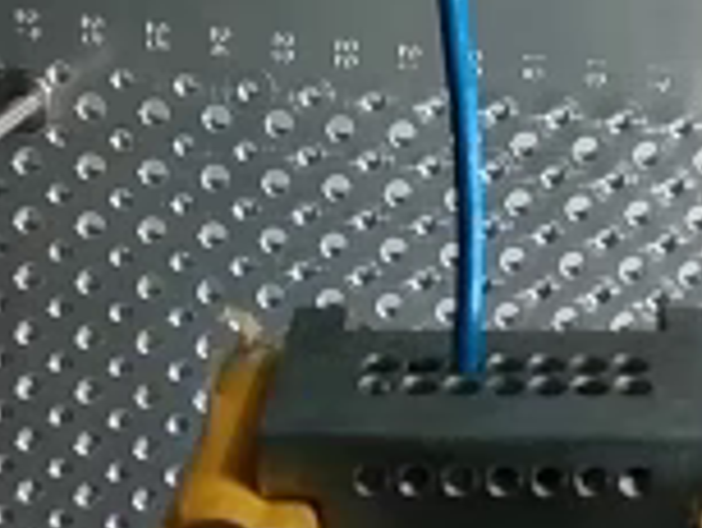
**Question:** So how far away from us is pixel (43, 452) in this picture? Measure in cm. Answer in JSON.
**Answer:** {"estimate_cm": 49.5}

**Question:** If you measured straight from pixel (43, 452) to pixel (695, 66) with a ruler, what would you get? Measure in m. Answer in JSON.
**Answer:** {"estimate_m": 0.259}

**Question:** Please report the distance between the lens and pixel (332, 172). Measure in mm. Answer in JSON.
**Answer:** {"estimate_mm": 452}

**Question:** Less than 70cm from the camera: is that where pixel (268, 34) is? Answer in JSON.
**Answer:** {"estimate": true}

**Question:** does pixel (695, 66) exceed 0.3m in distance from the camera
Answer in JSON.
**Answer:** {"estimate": true}

